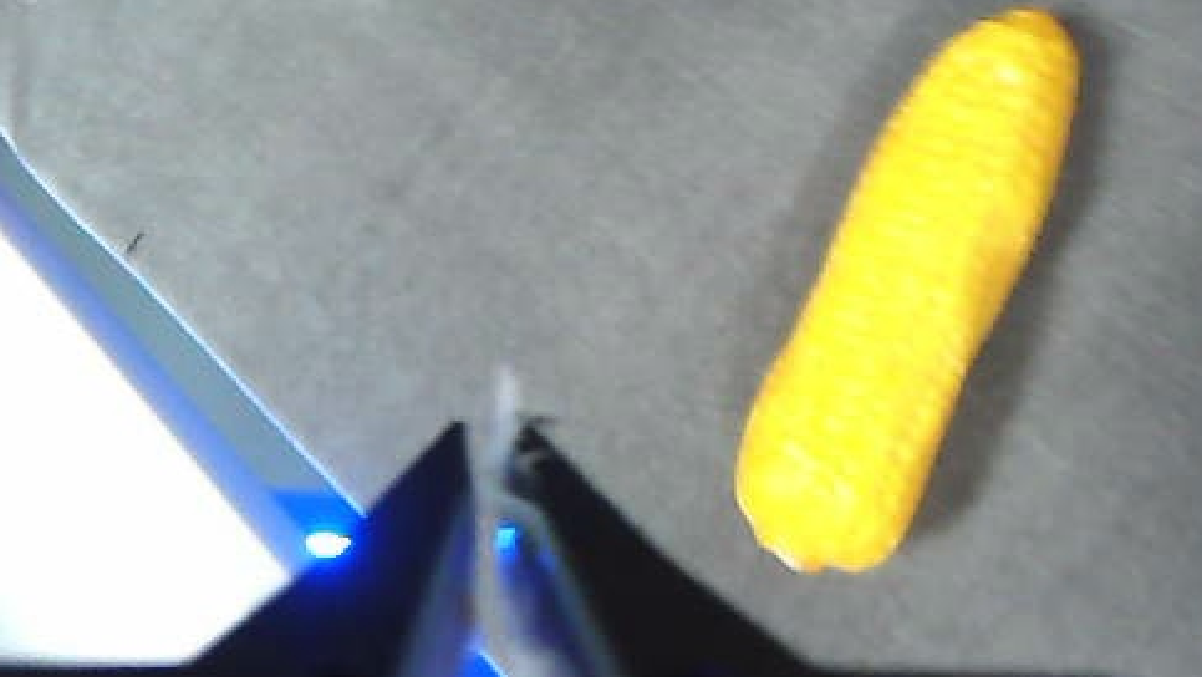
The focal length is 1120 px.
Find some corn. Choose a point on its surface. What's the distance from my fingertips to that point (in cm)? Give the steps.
Where the fingertips would meet: at (494, 449), depth ≈ 13.4 cm
Corn: at (949, 200), depth ≈ 24.6 cm
Ahead = object depth − fingertip depth = 24.6 − 13.4 = 11.2 cm
Right of the fingertips ≈ 9.9 cm
Down from the fingertips ≈ -3.3 cm
Distance = √(ahead² + right² + down²) = √(11.2² + 9.9² + (-3.3)²) = 15.3 cm
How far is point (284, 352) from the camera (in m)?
0.349
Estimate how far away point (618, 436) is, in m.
0.300
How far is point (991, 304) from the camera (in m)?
0.250
